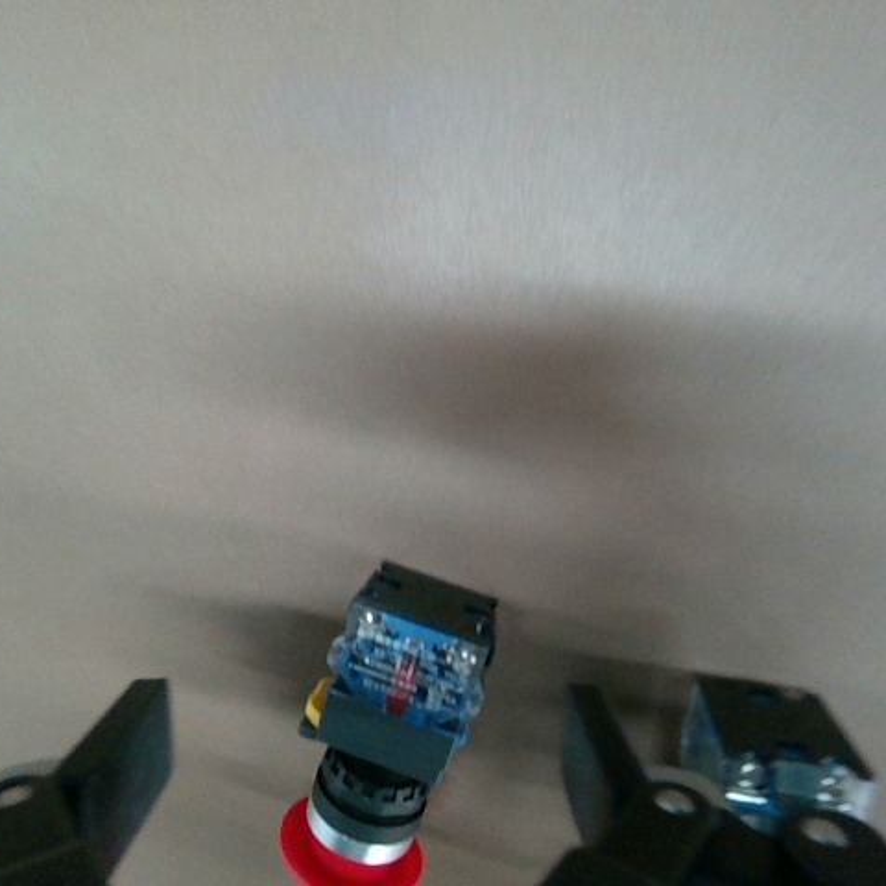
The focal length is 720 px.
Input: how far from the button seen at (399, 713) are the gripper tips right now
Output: The distance separating the button seen at (399, 713) from the fingertips is 0.7 centimeters.
